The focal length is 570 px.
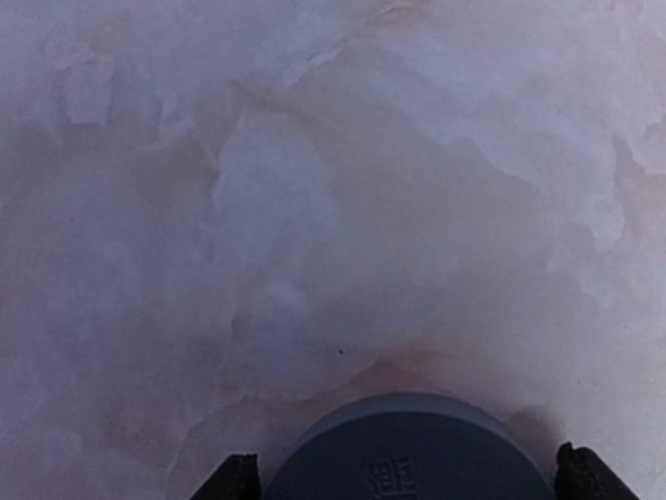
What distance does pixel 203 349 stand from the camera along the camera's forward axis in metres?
0.108

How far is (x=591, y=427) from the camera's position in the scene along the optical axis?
9.6cm

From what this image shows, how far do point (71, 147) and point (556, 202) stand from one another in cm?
10.5

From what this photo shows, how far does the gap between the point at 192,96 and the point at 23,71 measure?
0.166ft

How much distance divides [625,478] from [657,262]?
43 millimetres

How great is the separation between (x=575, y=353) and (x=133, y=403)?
0.288 ft

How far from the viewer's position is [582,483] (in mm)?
79

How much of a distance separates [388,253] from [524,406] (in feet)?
0.127

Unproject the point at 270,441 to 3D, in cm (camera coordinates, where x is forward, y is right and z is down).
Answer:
(10.5, -1.2, 3.7)

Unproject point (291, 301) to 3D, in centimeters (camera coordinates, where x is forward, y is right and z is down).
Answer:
(10.7, -0.8, 1.0)

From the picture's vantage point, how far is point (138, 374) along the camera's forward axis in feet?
0.360

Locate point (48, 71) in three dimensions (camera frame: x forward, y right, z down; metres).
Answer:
(0.121, -0.070, -0.041)

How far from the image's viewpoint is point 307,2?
0.372 feet

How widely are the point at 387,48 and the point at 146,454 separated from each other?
97mm

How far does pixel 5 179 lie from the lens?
0.120 m

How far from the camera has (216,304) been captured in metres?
0.109

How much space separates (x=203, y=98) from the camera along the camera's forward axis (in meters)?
0.114

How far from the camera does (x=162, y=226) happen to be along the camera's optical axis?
4.42 inches
